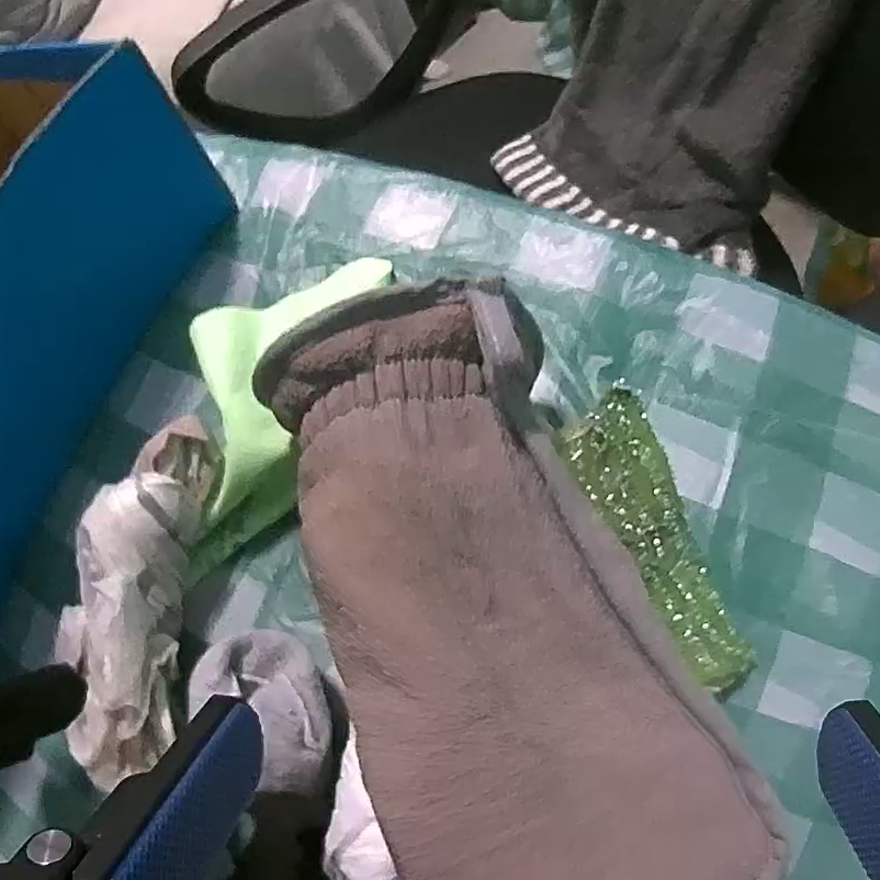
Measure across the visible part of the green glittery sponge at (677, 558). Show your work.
Real span ≈ 9.9 cm
Endpoints: (591, 412), (745, 674)
Span in the image = √((745 − 591)² + (674 − 412)²) = 304 px
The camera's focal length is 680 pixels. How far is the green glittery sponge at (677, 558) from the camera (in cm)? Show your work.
Depth = focal length × real span / span in the image = 680 × 9.9 / 304 = 22.1 cm
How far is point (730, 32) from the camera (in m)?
0.368
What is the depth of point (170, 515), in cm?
20.0
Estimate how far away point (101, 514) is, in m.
0.192
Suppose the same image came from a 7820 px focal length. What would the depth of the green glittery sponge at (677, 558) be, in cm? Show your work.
Depth = focal length × real span / span in the image = 7820 × 9.9 / 304 = 254.7 cm
